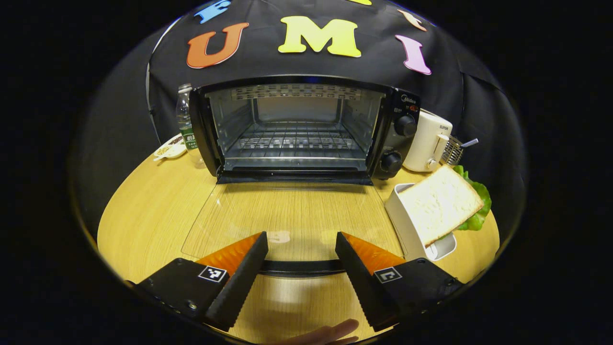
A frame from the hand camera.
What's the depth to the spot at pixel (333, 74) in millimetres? 482 mm
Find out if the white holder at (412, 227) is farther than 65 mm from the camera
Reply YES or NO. YES
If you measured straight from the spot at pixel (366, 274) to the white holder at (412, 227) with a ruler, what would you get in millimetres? 111 mm
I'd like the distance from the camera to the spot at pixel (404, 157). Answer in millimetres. 211 mm
